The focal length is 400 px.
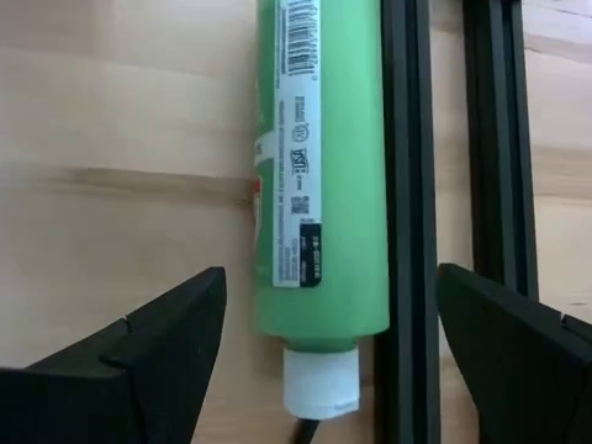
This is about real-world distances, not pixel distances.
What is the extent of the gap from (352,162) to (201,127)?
0.248ft

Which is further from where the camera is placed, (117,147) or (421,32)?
(421,32)

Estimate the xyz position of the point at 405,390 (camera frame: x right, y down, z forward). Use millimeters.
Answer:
(47, 72, 169)

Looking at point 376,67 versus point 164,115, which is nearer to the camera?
point 376,67

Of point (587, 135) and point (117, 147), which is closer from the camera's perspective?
point (117, 147)

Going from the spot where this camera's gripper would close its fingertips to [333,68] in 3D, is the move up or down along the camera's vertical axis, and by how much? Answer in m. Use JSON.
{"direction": "up", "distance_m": 0.073}

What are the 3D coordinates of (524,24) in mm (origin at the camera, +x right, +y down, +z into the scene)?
(132, -114, 225)

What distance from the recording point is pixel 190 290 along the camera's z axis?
0.087 metres

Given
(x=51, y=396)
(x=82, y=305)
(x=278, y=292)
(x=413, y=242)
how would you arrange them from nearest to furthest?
(x=51, y=396) → (x=278, y=292) → (x=82, y=305) → (x=413, y=242)

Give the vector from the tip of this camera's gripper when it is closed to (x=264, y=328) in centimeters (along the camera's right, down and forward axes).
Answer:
(-2.4, 1.9, 3.1)

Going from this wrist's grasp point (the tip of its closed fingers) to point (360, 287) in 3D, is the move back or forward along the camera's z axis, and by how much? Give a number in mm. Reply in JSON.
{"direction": "forward", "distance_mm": 25}

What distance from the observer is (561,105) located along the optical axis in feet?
0.741

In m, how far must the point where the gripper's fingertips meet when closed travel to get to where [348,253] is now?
0.027

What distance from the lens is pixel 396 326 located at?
17.0 cm

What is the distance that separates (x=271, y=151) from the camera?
0.141m

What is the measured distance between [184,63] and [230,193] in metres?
0.062

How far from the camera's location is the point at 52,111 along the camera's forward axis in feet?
0.530

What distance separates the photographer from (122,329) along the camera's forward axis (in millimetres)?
69

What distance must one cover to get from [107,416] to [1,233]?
0.131m

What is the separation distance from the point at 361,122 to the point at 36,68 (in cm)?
13.3

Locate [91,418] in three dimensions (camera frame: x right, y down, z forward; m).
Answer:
(-0.026, 0.025, 0.050)

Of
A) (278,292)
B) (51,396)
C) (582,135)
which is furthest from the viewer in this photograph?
(582,135)

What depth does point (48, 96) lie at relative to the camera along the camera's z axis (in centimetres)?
16.2

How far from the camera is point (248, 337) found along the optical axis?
6.73 inches

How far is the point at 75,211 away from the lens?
0.159 m

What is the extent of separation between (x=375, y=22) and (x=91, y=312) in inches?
6.26

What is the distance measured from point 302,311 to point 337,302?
0.012m
